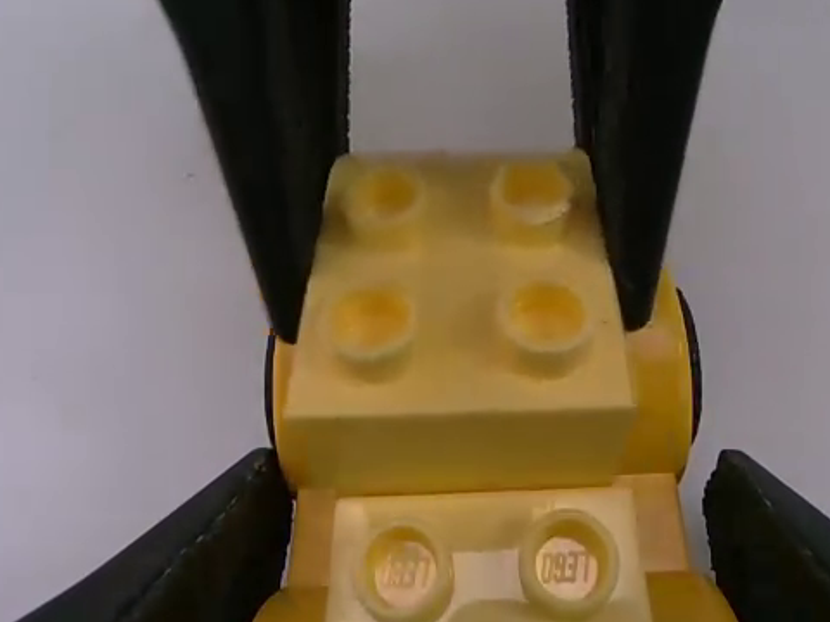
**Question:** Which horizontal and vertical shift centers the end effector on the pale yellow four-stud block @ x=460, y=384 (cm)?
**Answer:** Left 0 centimetres, then up 3 centimetres.

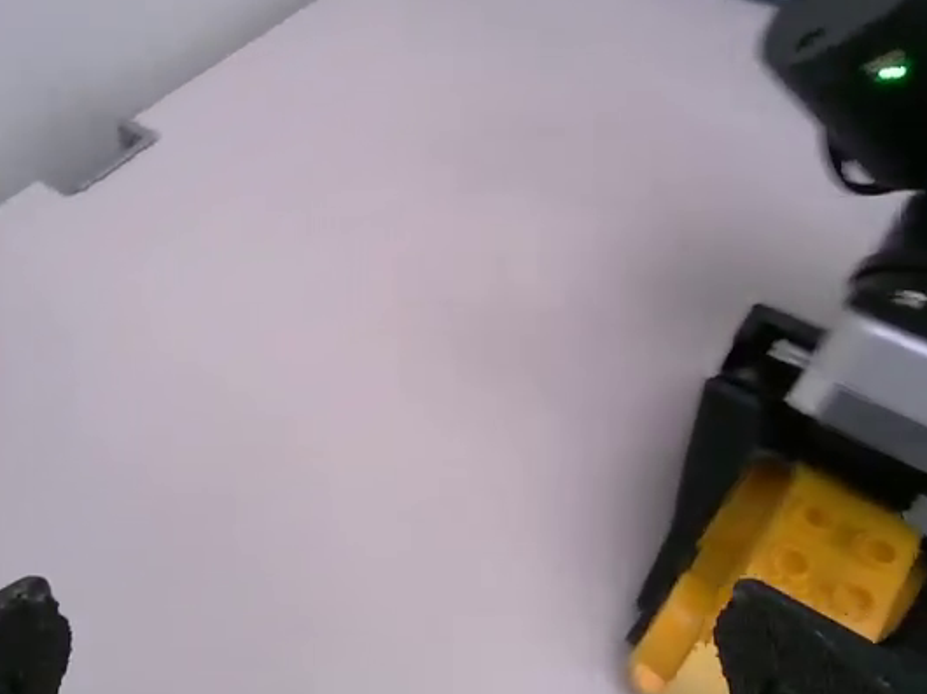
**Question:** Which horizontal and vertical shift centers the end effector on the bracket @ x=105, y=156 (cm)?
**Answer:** Left 17 centimetres, then up 1 centimetre.

